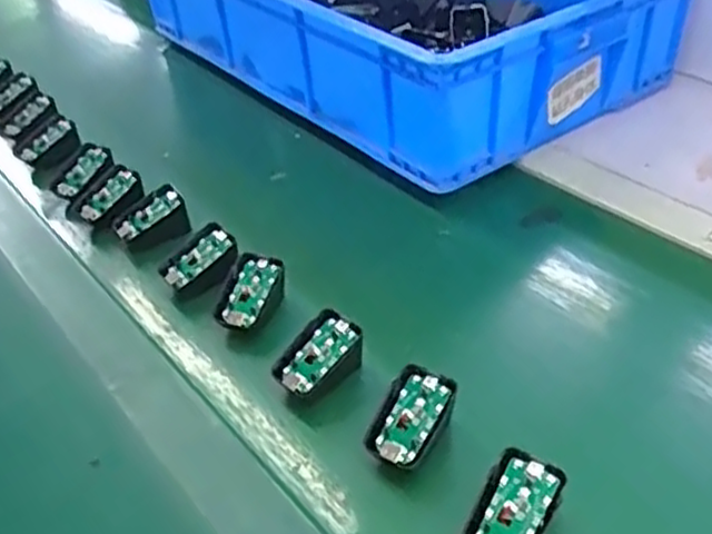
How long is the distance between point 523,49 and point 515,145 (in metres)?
0.107

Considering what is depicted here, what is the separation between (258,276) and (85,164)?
0.295 meters

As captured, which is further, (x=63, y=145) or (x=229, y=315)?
(x=63, y=145)

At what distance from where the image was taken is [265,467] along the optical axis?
0.520 m

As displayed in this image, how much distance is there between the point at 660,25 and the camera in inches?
33.12

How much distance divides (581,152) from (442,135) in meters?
0.177

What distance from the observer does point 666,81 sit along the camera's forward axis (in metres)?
0.895

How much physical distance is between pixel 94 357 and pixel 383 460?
0.250m

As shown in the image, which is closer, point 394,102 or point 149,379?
point 149,379

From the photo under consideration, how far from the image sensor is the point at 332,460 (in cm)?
52.9

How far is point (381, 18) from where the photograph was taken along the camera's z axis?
1.043 m

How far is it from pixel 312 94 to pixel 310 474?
482 mm

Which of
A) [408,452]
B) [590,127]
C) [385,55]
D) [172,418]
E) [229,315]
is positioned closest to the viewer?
[408,452]

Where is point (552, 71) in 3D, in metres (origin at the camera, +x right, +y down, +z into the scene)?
(0.194, -0.193, 0.747)

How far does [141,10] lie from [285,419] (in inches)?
46.04

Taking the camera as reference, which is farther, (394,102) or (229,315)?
(394,102)

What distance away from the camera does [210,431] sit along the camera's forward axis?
55.5 cm

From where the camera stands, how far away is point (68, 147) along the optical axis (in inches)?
34.70

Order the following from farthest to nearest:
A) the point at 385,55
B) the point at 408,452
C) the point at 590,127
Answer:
1. the point at 590,127
2. the point at 385,55
3. the point at 408,452

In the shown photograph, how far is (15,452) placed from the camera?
21.34 inches

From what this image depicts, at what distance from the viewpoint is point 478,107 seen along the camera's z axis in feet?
2.329

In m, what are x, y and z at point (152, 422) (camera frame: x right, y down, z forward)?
(-0.149, 0.114, 0.558)

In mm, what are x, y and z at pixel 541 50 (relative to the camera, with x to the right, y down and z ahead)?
(177, -207, 723)
